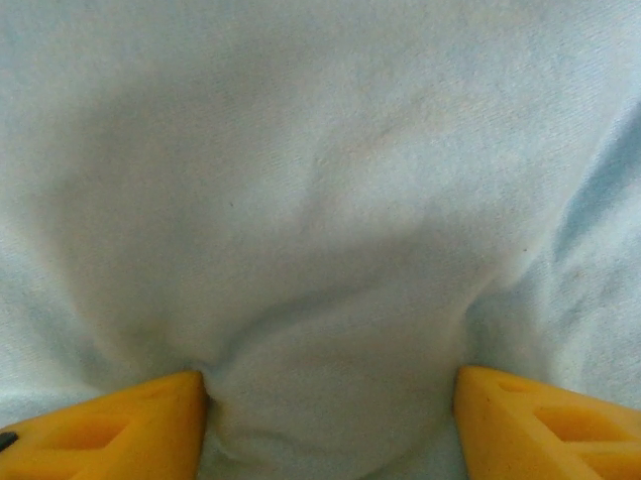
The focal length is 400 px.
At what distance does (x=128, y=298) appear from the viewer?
83 millimetres

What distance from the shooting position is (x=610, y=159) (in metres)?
0.079

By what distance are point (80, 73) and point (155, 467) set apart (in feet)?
0.234

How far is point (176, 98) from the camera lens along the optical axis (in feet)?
0.245

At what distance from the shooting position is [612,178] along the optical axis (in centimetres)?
8.0

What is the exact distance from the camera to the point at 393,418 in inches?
3.56

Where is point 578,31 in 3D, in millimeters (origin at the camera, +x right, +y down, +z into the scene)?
(47, -38, 72)

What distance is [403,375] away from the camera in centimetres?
9.0

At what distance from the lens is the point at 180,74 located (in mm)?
73

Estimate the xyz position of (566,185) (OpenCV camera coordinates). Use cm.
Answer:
(5.0, -1.1, 8.0)

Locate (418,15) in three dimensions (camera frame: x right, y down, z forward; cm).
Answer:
(1.8, -4.1, 7.2)

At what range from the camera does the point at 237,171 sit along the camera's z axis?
0.075m

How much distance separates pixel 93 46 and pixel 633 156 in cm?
10.5

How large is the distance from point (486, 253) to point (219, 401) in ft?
0.213

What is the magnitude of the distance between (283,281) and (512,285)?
4.9 centimetres

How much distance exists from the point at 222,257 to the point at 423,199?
4.1cm

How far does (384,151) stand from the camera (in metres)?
0.075

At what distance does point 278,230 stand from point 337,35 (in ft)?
0.123
